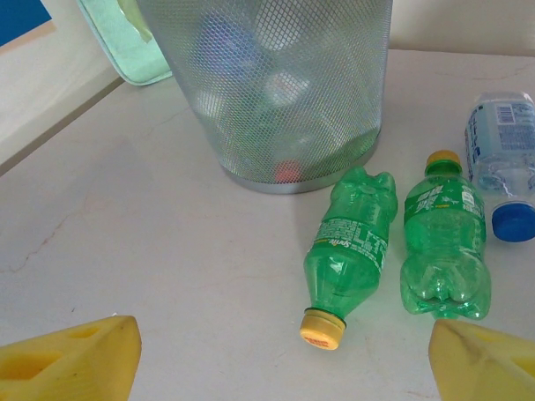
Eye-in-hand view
Quick one: tapping the blue cap at 516,224 to move it nearer the green bottle at 344,262. right or left side, as seen in the image?
Options: right | left
Answer: right
Quick one, camera's view: which side of the blue cap at 516,224 is farther from the gripper, right or left?
Options: left | right
Answer: right
